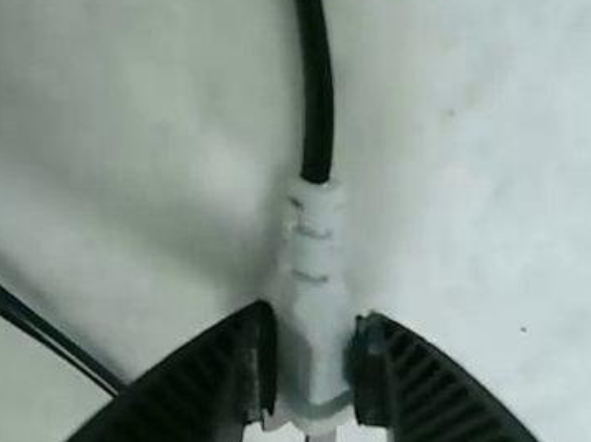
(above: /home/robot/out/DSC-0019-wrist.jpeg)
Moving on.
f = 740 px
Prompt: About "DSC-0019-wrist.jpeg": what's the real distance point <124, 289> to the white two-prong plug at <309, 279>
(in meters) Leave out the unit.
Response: 0.033

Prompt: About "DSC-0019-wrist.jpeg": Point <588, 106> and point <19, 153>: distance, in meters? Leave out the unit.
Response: 0.082

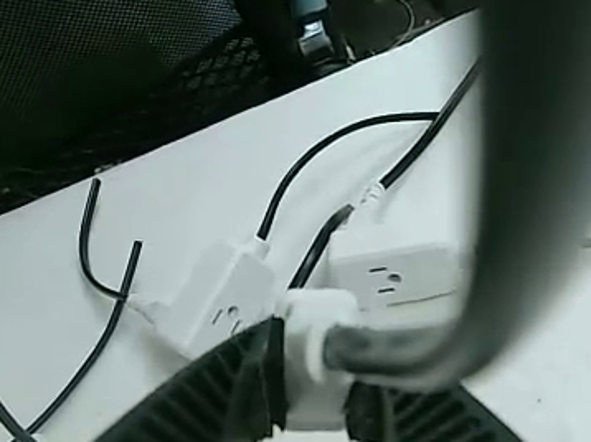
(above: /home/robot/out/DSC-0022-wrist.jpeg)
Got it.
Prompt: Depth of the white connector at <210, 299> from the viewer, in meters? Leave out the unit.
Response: 0.288

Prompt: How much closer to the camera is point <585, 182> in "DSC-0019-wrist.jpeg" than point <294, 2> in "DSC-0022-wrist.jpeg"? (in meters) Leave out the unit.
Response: 0.639

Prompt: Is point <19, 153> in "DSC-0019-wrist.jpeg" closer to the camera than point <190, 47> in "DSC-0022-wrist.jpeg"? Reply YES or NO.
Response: YES

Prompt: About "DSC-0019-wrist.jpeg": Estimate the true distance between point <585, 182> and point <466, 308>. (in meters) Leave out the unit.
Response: 0.030

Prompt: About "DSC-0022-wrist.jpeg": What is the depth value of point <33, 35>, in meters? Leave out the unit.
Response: 0.597

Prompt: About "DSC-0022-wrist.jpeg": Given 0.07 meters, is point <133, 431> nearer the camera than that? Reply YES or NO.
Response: NO

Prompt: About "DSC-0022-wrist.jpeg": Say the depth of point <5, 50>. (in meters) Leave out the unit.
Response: 0.600

